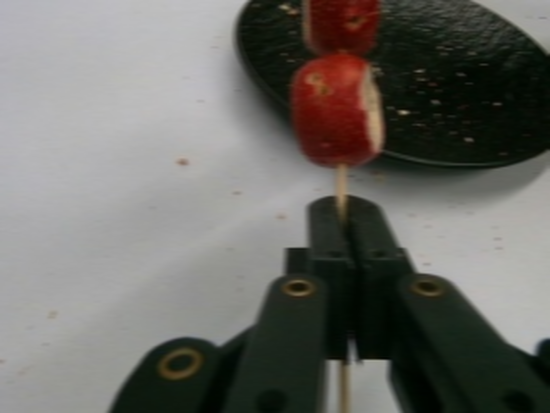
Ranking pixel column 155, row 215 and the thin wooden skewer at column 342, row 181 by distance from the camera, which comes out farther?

Pixel column 155, row 215.

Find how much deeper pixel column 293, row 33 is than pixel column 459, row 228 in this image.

About 69 millimeters.

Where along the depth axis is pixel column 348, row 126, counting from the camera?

About 88 millimeters.

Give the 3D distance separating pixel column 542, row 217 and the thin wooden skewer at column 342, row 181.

About 145 millimeters.

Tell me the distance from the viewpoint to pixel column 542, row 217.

About 180 millimeters.

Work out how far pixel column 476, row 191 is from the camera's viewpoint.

About 187 millimeters.

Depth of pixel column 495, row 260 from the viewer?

About 163 millimeters.

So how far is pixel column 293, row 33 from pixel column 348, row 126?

About 180 millimeters.

